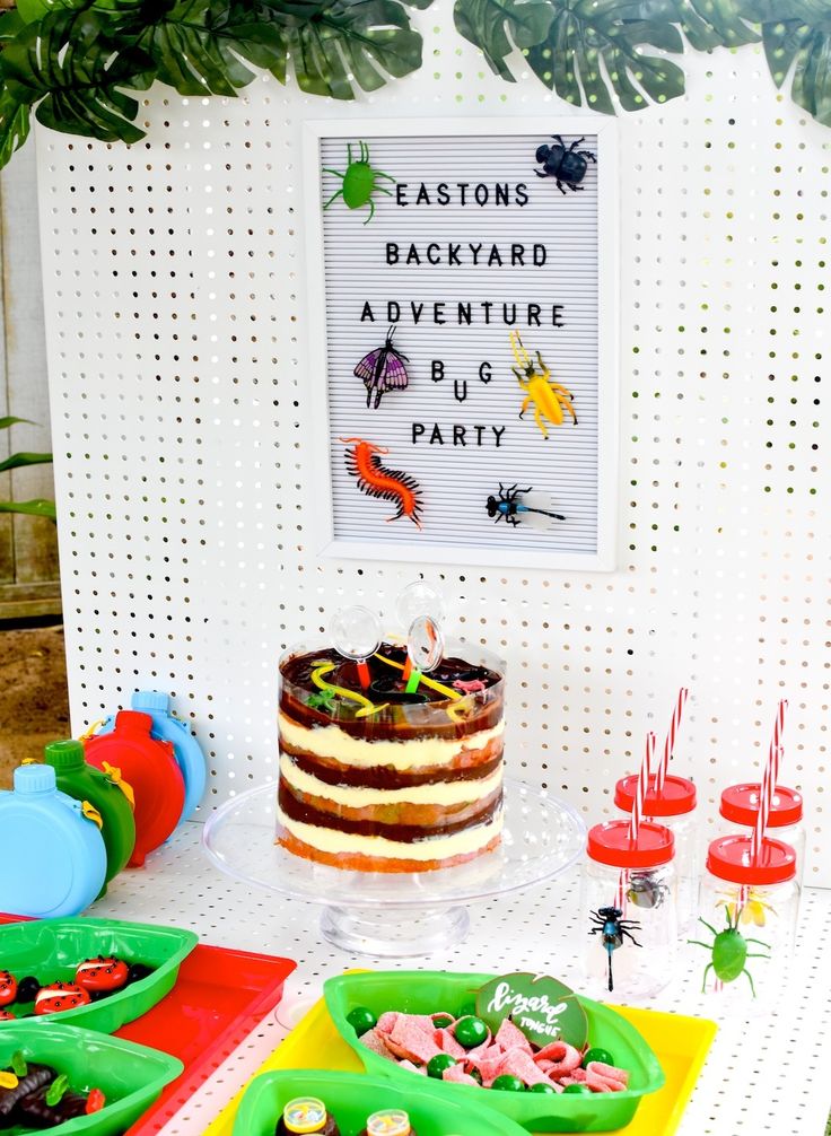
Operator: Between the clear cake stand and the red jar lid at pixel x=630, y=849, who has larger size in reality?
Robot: clear cake stand
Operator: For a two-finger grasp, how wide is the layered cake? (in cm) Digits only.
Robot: 18
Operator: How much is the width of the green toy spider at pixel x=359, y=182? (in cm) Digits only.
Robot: 6
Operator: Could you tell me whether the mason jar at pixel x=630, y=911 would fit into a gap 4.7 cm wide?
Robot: no
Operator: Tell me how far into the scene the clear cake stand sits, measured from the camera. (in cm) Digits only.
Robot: 179
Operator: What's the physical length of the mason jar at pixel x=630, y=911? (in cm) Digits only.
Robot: 14
